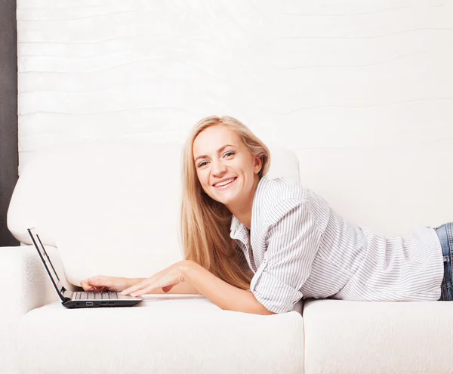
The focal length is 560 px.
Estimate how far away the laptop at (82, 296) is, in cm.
155.1
